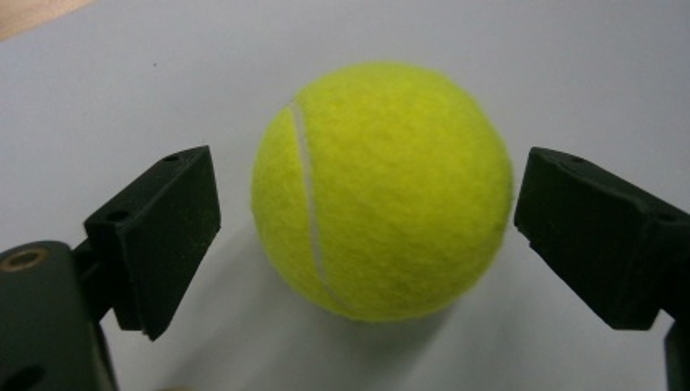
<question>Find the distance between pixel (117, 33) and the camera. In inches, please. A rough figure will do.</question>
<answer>6</answer>
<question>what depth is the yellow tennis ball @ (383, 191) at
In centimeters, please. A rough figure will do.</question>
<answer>7</answer>
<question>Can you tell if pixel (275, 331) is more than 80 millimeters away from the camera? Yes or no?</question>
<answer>yes</answer>
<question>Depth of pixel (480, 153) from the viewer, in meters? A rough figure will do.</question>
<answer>0.07</answer>
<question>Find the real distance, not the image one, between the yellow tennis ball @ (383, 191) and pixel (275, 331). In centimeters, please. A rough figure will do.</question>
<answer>7</answer>
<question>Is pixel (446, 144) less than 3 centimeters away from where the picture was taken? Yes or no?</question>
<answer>no</answer>
